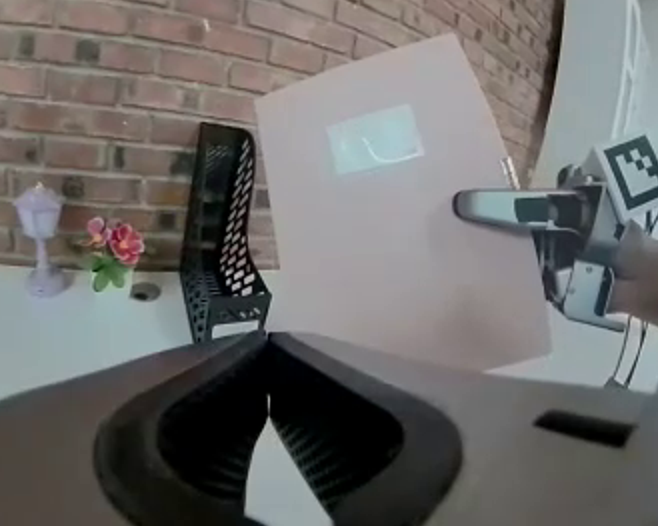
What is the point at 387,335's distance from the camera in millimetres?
285

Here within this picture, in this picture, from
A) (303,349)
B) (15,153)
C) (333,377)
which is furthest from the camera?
(15,153)

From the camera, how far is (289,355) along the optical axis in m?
0.099

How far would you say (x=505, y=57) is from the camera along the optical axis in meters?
0.802

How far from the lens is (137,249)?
1.328 ft

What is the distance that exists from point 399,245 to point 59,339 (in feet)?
1.522

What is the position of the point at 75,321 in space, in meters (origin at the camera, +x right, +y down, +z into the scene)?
(-0.379, 0.112, 0.372)

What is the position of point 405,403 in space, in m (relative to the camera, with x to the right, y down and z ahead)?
(0.017, 0.031, 0.068)

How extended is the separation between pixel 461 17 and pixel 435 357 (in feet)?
2.780

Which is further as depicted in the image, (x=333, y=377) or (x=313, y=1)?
(x=313, y=1)

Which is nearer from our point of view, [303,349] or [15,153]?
[303,349]

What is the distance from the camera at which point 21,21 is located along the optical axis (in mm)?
203

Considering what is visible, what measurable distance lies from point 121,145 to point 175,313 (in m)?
0.306

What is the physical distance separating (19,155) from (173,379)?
0.550m

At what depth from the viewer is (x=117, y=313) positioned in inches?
16.60

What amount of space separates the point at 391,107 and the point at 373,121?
23mm

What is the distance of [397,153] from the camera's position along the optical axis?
27.5 centimetres

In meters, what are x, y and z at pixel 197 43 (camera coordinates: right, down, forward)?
(-0.207, -0.359, 0.376)

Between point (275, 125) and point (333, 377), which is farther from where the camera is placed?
point (275, 125)

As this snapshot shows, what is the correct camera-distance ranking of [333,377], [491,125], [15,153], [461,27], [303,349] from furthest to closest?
[461,27] → [15,153] → [491,125] → [303,349] → [333,377]

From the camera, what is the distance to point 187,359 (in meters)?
0.083

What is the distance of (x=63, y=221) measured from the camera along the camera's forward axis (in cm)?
40.5

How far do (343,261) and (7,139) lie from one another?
552 mm
